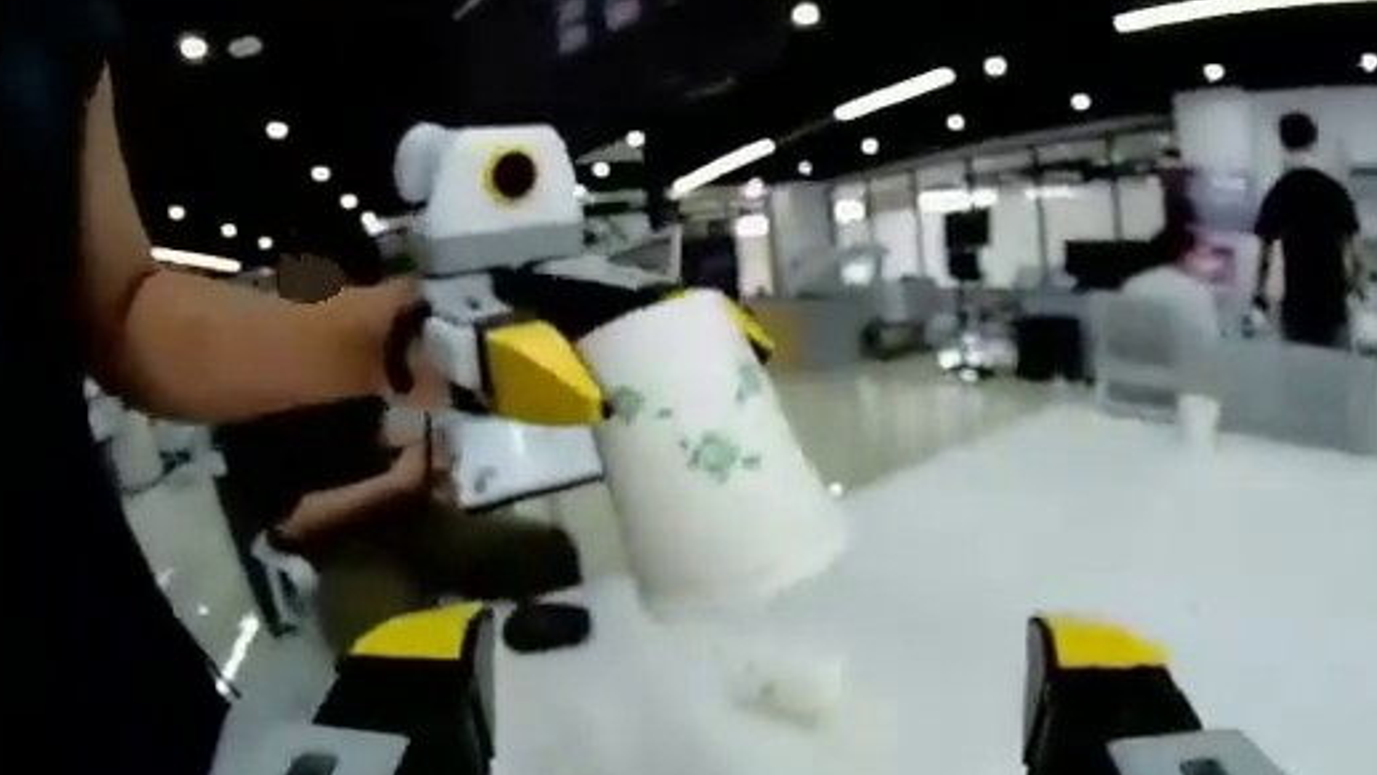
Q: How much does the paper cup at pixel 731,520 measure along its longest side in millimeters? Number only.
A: 85
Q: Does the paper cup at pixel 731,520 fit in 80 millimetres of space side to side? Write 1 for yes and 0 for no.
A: 1
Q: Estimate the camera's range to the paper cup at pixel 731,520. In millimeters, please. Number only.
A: 143
